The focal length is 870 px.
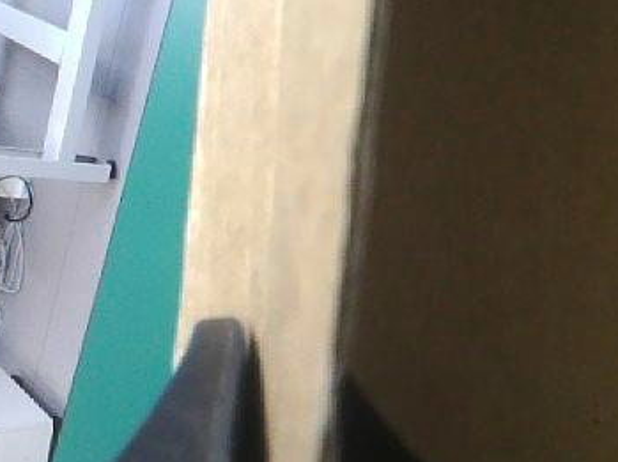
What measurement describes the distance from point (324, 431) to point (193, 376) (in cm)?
1.9

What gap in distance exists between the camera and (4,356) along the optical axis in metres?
2.275

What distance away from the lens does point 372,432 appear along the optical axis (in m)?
0.089

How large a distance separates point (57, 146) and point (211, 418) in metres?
1.760

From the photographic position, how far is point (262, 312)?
104mm

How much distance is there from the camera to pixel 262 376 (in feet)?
0.326

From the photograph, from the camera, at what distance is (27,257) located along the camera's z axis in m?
2.209

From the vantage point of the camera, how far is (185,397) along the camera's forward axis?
3.74 inches

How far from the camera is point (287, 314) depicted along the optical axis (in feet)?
0.322

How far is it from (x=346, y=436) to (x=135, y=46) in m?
1.884

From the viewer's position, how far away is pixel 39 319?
215.1cm

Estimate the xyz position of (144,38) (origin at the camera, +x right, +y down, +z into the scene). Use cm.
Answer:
(-35.7, -41.9, 185.4)

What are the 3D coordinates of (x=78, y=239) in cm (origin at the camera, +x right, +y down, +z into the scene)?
(-53.9, 2.1, 203.2)

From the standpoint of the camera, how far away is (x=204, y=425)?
8.9cm

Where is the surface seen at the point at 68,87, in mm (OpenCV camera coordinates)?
(-494, -294, 1755)

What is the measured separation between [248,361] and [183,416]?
0.050ft
